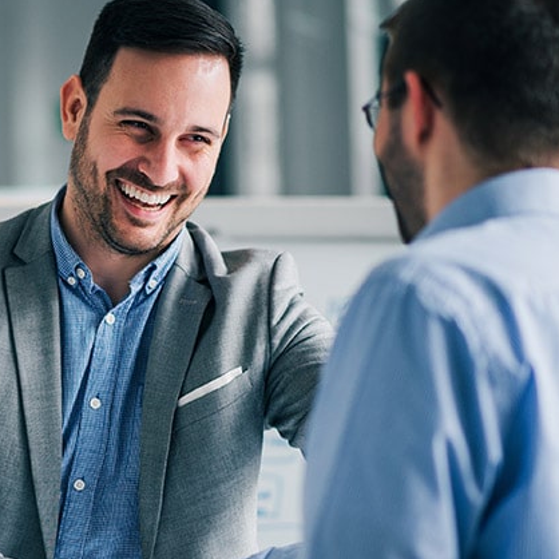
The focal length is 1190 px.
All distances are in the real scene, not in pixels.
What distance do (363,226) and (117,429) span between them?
47.7 inches

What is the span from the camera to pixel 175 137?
1656 mm

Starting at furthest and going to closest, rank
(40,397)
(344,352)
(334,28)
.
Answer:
(334,28), (40,397), (344,352)

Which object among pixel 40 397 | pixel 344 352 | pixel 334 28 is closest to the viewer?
pixel 344 352

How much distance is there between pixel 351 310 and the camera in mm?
911

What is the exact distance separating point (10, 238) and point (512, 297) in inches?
38.4

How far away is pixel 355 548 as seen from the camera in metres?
0.83

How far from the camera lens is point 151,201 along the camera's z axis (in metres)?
1.65

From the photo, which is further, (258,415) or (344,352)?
(258,415)

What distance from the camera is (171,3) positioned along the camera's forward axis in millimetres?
1661

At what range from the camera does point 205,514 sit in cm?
155

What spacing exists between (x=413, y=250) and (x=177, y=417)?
2.42 feet

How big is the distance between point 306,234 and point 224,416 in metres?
1.13

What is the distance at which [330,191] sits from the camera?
4410 mm

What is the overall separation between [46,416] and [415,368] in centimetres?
80

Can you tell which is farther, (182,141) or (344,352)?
(182,141)

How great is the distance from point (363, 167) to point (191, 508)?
2.95 m

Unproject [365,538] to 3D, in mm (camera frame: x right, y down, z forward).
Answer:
(61, 182, 832)

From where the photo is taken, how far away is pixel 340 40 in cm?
445

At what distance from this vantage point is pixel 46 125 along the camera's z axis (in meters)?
4.83

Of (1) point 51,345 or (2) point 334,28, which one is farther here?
(2) point 334,28

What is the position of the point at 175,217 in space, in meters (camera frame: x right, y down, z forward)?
(-0.14, -0.09, 1.66)

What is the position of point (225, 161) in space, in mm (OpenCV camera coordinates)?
(-203, -442, 4462)
